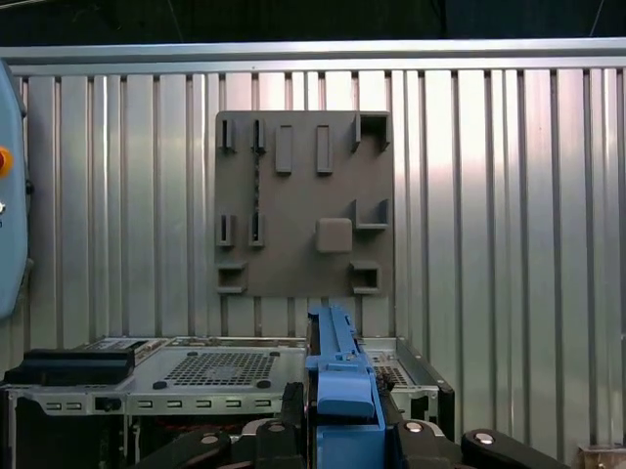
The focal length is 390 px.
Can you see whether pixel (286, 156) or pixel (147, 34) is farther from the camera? Pixel (147, 34) is deeper.
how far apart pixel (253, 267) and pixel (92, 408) Somewhere around 21.0 cm.
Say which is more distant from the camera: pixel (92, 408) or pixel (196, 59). I think pixel (196, 59).
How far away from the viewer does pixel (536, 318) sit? The depth is 45.6 cm.
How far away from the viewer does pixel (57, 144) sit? Somewhere near 46.0 cm.
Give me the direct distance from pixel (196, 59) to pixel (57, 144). roughly 19.6 cm
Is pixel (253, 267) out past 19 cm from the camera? Yes.
